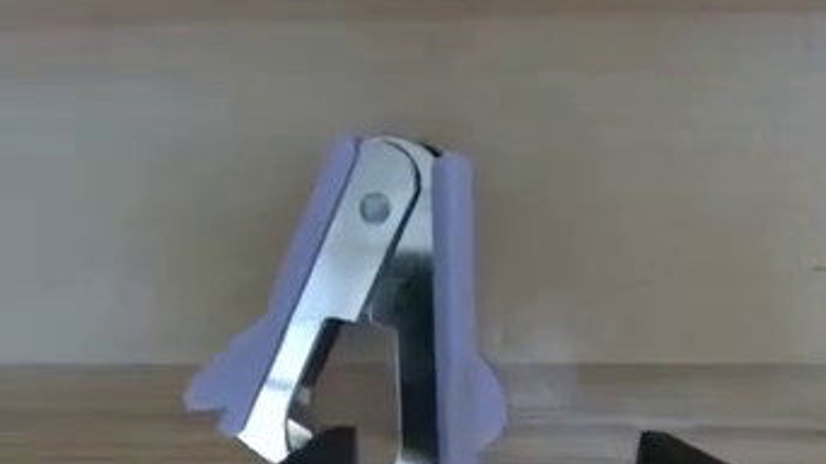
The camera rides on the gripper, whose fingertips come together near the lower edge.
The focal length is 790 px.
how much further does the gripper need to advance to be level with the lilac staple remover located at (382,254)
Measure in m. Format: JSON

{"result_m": 0.019}

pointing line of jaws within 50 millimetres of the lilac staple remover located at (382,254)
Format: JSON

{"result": true}

